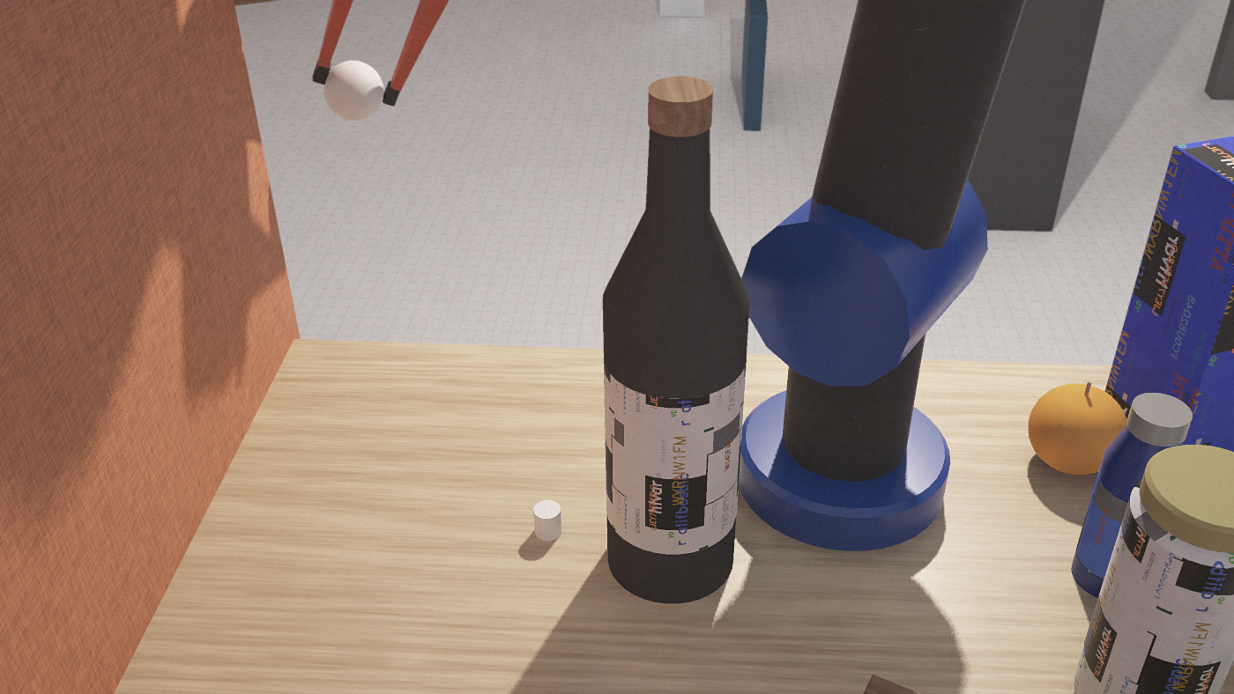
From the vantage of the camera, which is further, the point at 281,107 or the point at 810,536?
the point at 281,107

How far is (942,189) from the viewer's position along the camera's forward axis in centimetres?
61.3

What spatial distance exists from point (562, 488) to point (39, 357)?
1.086 ft

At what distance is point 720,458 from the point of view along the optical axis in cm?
64.5

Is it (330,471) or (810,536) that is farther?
(330,471)

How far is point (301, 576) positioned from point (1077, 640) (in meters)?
0.448

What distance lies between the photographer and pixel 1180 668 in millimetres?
572

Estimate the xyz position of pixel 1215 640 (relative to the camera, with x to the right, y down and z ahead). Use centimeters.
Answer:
(27.8, 13.7, 56.0)

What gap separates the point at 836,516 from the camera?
71.1cm

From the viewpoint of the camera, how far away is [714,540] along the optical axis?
2.227 ft

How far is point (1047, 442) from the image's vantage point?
0.765 meters

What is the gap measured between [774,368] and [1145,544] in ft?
1.190

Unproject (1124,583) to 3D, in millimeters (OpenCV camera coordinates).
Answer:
(242, 113, 574)

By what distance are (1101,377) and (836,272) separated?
341 millimetres

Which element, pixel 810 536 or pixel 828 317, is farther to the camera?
pixel 810 536

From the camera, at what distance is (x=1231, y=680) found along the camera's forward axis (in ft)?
2.128

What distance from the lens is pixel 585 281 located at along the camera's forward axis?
7.310ft
